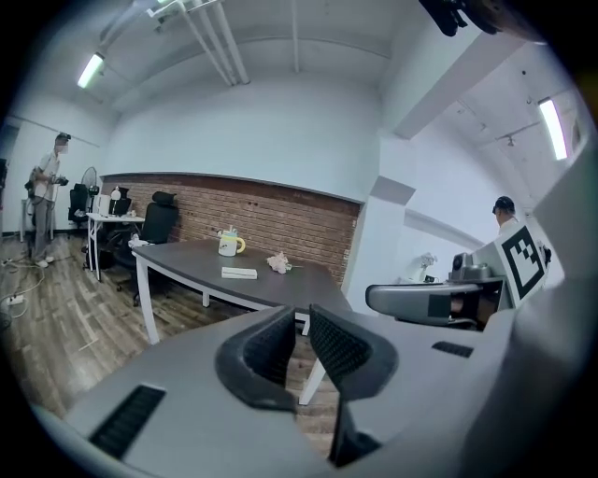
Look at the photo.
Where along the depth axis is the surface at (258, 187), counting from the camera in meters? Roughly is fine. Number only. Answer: 1.4
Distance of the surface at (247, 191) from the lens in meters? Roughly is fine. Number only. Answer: 1.4
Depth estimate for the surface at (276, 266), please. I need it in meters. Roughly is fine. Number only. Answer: 0.8
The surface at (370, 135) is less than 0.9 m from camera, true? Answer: nope
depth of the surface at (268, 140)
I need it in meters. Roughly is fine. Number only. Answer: 1.3
